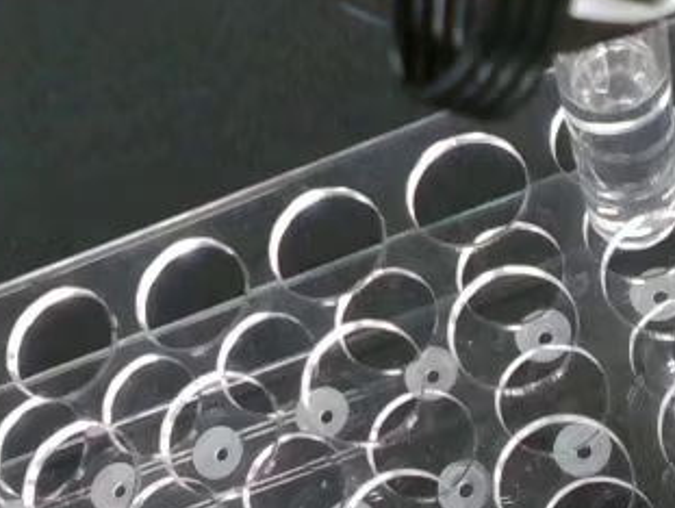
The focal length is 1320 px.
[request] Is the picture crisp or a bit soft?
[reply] A bit soft and blurry
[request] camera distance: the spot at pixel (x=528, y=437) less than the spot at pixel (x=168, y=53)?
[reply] Yes.
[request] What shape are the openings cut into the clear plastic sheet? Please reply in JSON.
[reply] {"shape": "circle"}
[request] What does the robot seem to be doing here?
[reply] It seems to be placing a clear tube into a rack or taking it out.
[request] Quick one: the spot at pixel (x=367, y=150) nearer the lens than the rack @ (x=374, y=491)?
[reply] Yes.
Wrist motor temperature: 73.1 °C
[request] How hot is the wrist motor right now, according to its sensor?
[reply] 73.1 °C
